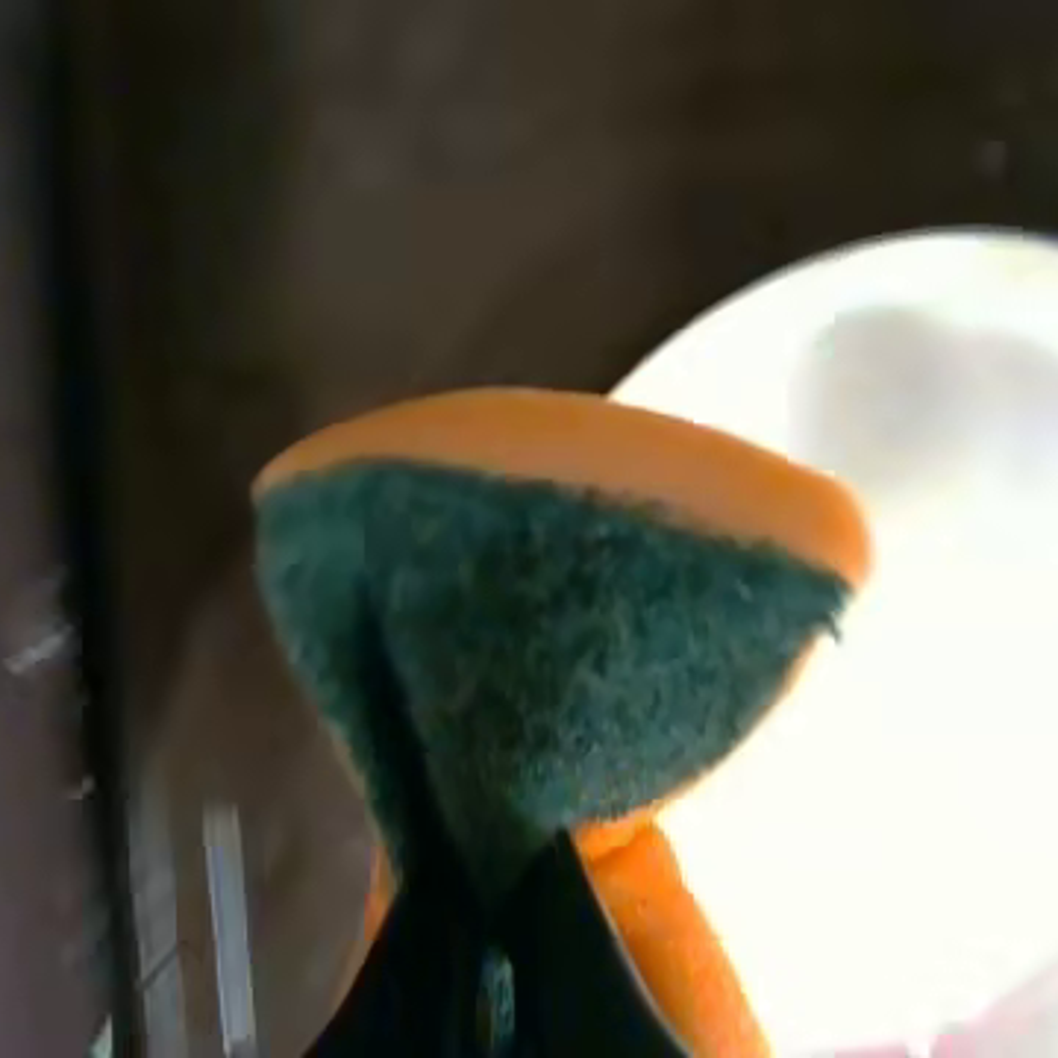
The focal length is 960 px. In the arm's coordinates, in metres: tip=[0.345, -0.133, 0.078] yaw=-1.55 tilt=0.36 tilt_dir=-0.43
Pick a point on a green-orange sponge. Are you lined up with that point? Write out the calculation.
Green-orange sponge: at (551, 636)
Going straight down, the gripper lands at: (430, 654)
Error right in the picture ~ 0.004 m
Error up in the picture ~ 0.025 m
Picture right, in the arm's axes = (cos(yaw), sin(yaw)) = (cos(-1.55), sin(-1.55)) = (0.021, -1.000)
Picture up, in the arm's axes = (-sin(yaw), cos(yaw)) = (1.000, 0.021)
Move = error right * picture right + error up * picture up = 0.004 * (0.021, -1.000) + 0.025 * (1.000, 0.021) = (0.025, -0.003) m
New position = tip + move = (0.345, -0.133) + (0.025, -0.003) = (0.370, -0.136) m
Length of the move = sqrt(0.025**2 + (-0.003)**2) = 0.025 m
Lined up (within 0.02 m)? 0.025 >= 0.02, so no
